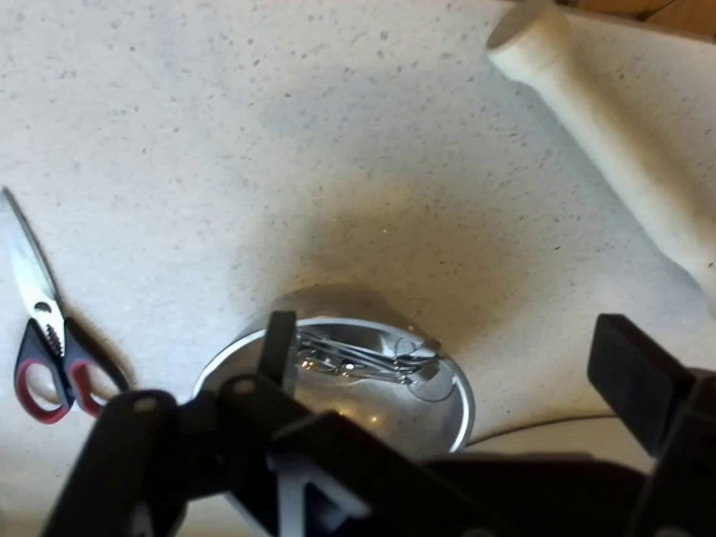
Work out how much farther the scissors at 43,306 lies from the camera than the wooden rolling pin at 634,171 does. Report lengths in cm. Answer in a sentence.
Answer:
The depth of the scissors at 43,306 minus the depth of the wooden rolling pin at 634,171 comes out to 7.7cm.
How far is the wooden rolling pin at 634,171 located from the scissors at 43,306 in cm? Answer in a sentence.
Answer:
A straight line from the wooden rolling pin at 634,171 to the scissors at 43,306 would be 41.3cm long.
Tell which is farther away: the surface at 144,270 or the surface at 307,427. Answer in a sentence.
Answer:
Given the surface at 144,270 and the surface at 307,427, the farther one from the lens is the surface at 144,270.
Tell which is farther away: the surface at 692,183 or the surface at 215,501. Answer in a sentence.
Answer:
Of the surface at 692,183 and the surface at 215,501, the one with the larger depth is the surface at 215,501.
